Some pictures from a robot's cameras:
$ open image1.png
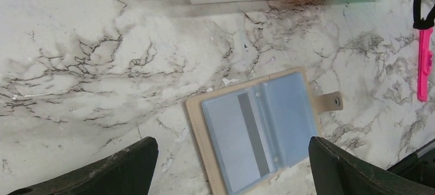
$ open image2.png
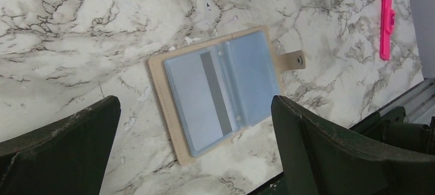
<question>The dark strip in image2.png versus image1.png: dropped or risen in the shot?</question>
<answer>risen</answer>
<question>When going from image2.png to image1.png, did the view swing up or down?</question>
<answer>up</answer>
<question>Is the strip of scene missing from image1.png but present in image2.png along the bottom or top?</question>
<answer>bottom</answer>
